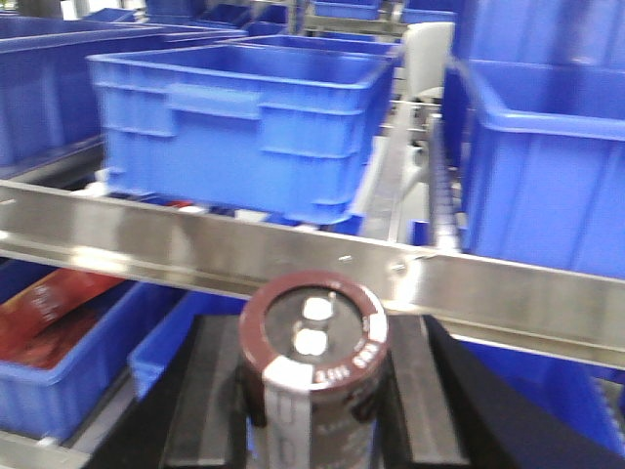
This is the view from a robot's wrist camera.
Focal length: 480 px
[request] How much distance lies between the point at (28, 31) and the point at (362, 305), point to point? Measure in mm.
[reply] approximately 1093 mm
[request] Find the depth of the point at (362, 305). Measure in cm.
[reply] approximately 9.9 cm
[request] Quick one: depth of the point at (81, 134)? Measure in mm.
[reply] approximately 774 mm
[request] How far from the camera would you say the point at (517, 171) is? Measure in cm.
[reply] approximately 47.8 cm
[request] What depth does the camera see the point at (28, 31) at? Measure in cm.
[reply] approximately 95.1 cm
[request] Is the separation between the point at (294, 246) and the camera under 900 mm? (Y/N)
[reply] Y
